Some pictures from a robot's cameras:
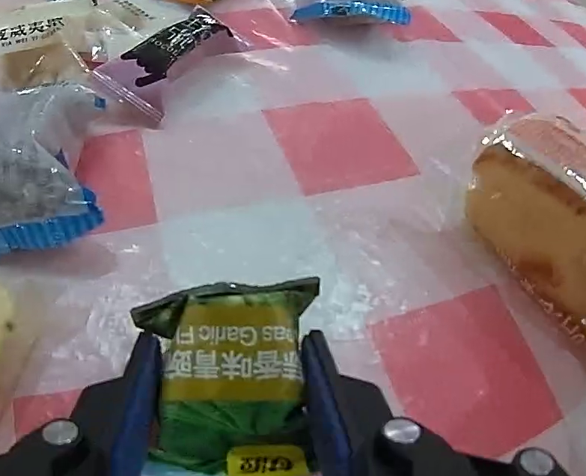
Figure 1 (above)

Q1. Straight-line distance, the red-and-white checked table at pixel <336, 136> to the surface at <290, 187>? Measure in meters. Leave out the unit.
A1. 0.040

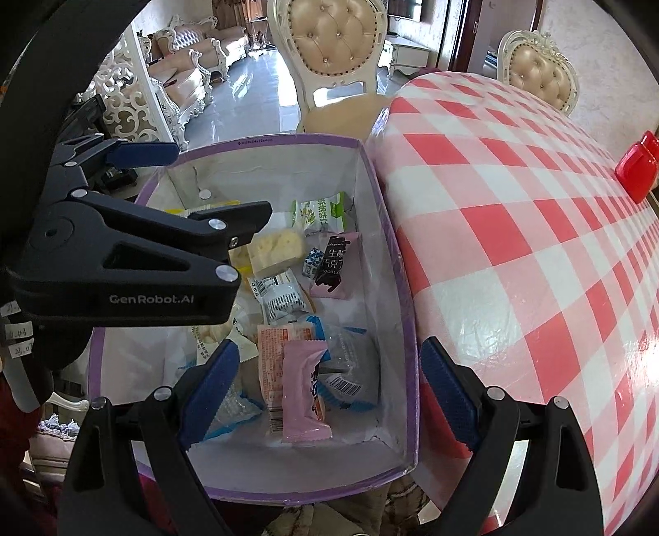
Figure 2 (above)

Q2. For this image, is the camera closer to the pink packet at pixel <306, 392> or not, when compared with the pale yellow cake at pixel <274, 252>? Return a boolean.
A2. true

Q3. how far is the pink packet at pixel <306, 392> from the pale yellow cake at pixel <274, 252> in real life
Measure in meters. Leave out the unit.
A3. 0.158

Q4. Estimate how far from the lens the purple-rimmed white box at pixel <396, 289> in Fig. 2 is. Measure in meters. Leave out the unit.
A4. 0.184

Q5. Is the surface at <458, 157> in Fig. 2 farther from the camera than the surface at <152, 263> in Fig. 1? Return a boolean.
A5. true

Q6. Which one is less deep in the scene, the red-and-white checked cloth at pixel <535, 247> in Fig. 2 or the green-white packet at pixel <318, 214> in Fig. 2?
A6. red-and-white checked cloth

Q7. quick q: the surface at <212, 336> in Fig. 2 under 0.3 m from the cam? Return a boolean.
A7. true

